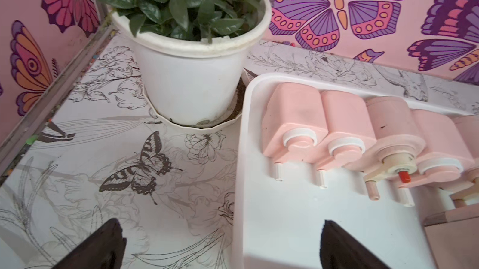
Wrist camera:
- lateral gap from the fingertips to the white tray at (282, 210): 7 centimetres to the right.
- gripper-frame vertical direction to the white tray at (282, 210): Down.
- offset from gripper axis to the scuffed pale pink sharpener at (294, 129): 8 centimetres to the right / 2 centimetres down.
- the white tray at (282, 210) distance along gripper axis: 10 centimetres.
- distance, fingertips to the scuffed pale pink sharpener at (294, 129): 15 centimetres.
